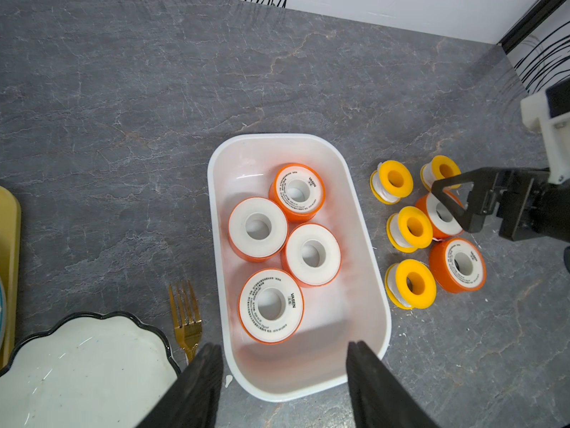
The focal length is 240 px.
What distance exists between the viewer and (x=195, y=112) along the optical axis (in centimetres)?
34.2

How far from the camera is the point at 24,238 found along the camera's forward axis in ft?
0.80

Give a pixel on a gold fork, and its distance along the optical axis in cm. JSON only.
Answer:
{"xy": [186, 317], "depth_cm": 25.2}

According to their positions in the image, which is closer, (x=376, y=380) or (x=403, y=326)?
(x=376, y=380)

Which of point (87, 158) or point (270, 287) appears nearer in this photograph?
point (270, 287)

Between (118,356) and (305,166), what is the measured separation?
0.28 m

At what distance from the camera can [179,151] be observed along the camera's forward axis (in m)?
0.32

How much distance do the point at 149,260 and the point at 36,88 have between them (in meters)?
0.26

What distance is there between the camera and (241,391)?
0.802 ft

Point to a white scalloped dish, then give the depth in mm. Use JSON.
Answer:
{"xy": [73, 371], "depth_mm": 210}

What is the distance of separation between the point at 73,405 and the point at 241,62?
446mm

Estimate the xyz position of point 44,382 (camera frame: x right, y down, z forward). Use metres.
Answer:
(-0.208, 0.136, 0.204)

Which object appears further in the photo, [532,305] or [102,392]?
[532,305]

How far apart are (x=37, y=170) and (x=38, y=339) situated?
18.2cm

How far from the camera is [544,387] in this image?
1.074 ft

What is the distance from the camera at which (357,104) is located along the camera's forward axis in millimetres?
427

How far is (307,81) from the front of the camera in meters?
0.42

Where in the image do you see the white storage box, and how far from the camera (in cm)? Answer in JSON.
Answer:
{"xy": [215, 230], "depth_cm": 22.7}

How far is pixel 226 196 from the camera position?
0.999 ft

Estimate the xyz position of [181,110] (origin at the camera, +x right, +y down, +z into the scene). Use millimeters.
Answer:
(-147, -137, 338)
